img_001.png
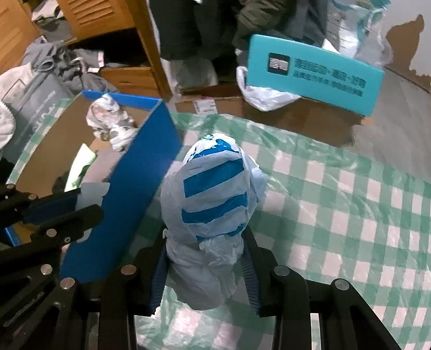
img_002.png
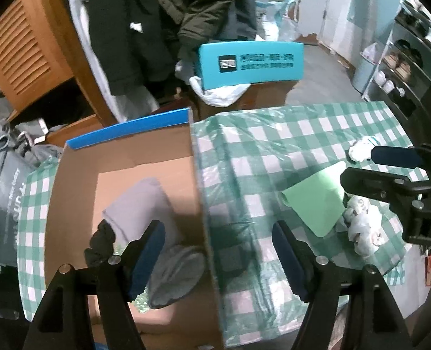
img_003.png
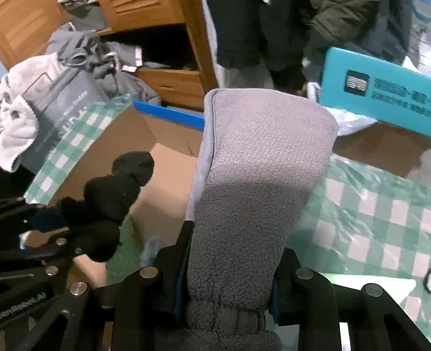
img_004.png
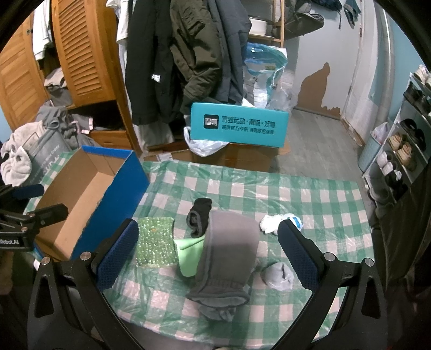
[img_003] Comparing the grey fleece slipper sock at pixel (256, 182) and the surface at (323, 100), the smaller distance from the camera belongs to the grey fleece slipper sock at pixel (256, 182).
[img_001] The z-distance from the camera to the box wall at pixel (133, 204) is 277 millimetres.
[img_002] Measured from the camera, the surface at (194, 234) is 268 millimetres away.
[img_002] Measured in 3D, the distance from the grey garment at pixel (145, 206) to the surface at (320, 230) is 272 millimetres.
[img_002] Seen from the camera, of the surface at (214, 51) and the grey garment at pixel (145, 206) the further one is the surface at (214, 51).
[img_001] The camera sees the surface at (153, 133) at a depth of 270 millimetres.
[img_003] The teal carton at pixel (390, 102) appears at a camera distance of 379 millimetres.
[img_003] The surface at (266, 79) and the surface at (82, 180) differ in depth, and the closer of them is the surface at (82, 180).
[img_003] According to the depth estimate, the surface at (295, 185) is 102 millimetres from the camera.
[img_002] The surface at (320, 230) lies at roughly 262 millimetres from the camera.
